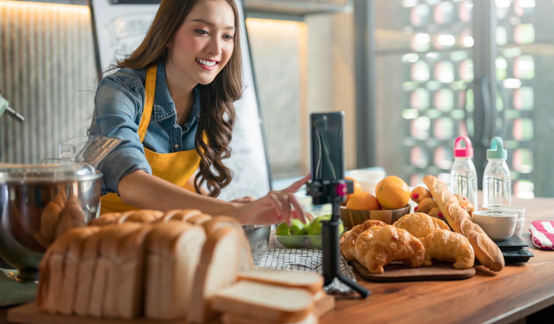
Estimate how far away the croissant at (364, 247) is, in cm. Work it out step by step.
Edge pixels: (378, 225), (362, 265)
Actual size ≈ 10.3 cm
Apparent size = sqrt((378 - 362)^2 + (265 - 225)^2) = 43 px
Focal length ≈ 480 px
Depth = focal length * actual size / apparent size = 480 * 10.3 / 43 = 115.0 cm
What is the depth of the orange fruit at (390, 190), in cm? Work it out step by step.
Edge pixels: (375, 192), (410, 192)
Actual size ≈ 10.6 cm
Apparent size = 410 - 375 = 35 px
Depth = focal length * actual size / apparent size = 480 * 10.6 / 35 = 145.4 cm
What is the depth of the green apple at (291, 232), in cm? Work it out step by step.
Edge pixels: (275, 233), (306, 233)
Actual size ≈ 8.8 cm
Apparent size = 306 - 275 = 31 px
Depth = focal length * actual size / apparent size = 480 * 8.8 / 31 = 136.3 cm
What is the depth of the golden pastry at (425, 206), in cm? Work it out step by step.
Edge pixels: (414, 212), (432, 198)
Actual size ≈ 7.2 cm
Apparent size = sqrt((432 - 414)^2 + (212 - 198)^2) = 23 px
Depth = focal length * actual size / apparent size = 480 * 7.2 / 23 = 150.3 cm
